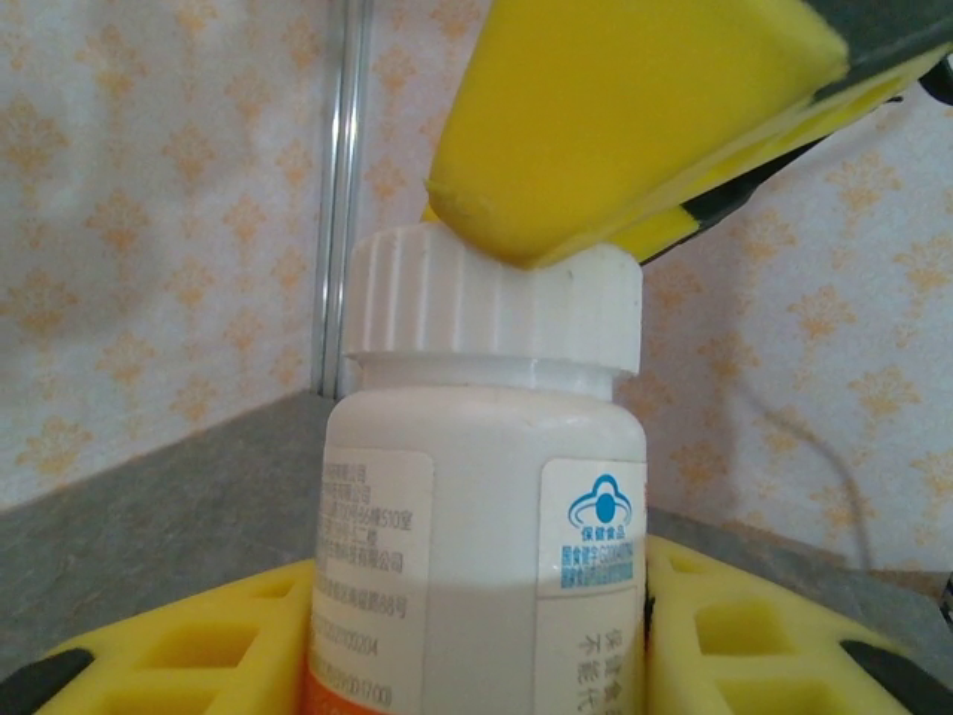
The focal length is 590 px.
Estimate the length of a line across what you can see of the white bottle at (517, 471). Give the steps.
Physical span ≈ 3.9 cm
Edges: (325, 468), (645, 473)
Span in the image = √((645 − 325)² + (473 − 468)²) = 320 px
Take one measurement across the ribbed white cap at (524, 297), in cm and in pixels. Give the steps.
Physical span ≈ 3.8 cm
Edges: (349, 288), (640, 303)
Span in the image = √((640 − 349)² + (303 − 288)²) = 291 px
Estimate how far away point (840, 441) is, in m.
0.579
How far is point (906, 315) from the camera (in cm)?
53.4
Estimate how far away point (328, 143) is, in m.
0.704
